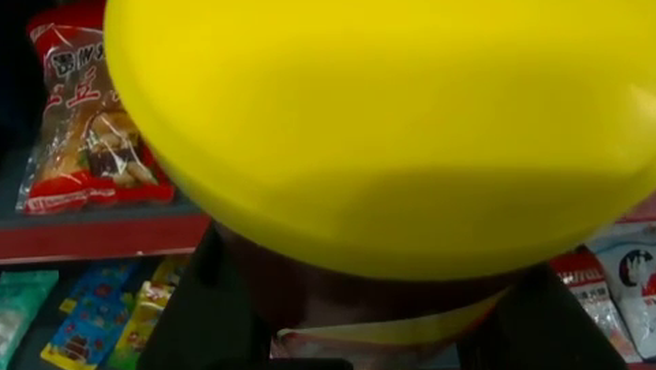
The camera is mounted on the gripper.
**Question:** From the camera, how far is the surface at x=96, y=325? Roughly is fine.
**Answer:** 77 cm

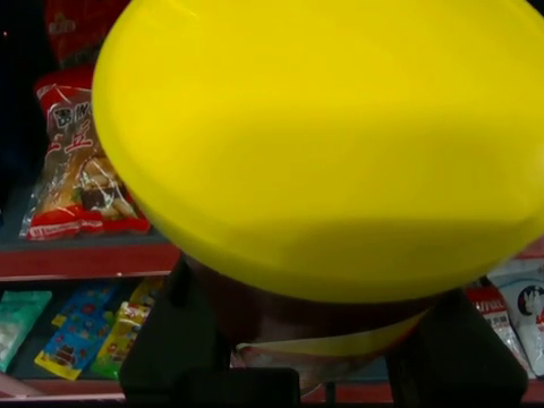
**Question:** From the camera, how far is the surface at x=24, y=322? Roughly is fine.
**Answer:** 81 cm

